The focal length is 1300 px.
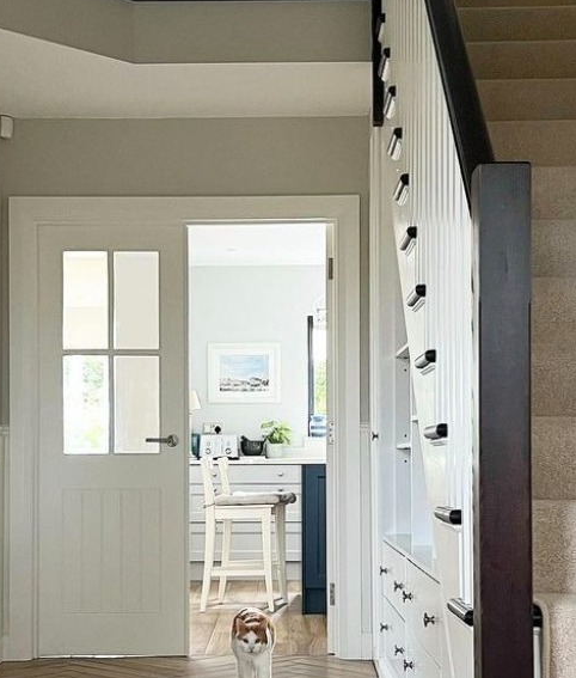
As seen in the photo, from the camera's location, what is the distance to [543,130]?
3874mm

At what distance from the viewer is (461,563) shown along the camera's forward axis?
8.08ft

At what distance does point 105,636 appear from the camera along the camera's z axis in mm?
5385

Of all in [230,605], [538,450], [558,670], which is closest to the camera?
[558,670]

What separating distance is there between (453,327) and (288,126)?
3.20 m

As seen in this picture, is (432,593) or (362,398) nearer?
(432,593)

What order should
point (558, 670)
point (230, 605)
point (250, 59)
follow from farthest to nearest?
point (230, 605), point (250, 59), point (558, 670)

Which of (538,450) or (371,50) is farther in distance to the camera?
(371,50)

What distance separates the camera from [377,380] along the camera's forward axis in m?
4.98

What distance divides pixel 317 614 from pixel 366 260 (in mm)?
2325

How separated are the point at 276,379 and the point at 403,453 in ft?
19.0

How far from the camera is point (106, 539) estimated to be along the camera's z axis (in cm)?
543

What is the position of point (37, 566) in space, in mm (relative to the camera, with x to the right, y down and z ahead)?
(-1053, 955, 5391)

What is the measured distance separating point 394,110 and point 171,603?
96.8 inches

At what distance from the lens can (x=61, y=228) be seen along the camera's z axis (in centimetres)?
553

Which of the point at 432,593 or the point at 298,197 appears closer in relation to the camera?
the point at 432,593

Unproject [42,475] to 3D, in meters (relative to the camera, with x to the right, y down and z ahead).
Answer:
(-1.04, 0.57, 5.43)

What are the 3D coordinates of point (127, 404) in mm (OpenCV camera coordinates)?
(-684, 281, 5509)

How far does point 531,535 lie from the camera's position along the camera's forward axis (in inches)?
82.4

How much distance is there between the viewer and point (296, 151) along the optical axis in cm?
553

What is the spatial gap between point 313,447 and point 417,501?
6.24 m

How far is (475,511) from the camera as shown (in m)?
2.13

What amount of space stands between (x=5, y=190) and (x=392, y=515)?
2.18m
